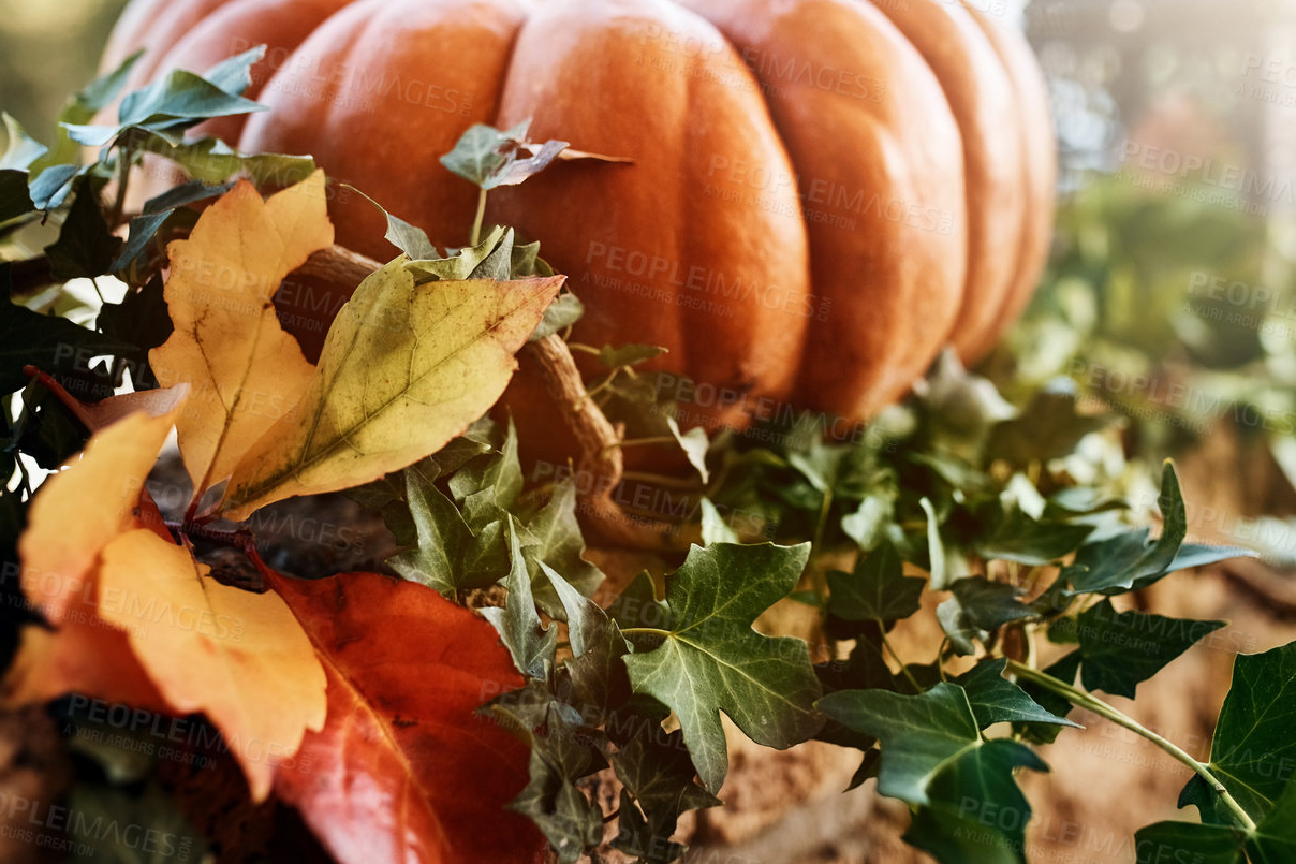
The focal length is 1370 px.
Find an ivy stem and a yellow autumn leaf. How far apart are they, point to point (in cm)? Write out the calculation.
Ivy stem: at (1137, 730), depth ≈ 33.7 cm
Yellow autumn leaf: at (395, 382), depth ≈ 30.4 cm
Difference in the image plane ≈ 19.5 cm
Depth difference = 33.7 − 30.4 = 3.3 cm
Straight-line distance = √(difference in the image plane² + depth difference²) = √(19.5² + 3.3²) = 19.8 cm
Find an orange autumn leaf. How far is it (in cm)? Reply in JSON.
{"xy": [238, 321], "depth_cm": 31.2}
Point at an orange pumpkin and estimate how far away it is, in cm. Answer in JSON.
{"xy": [716, 114], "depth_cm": 41.2}
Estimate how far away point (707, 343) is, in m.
0.420
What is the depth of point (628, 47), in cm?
41.0
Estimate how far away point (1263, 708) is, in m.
0.325
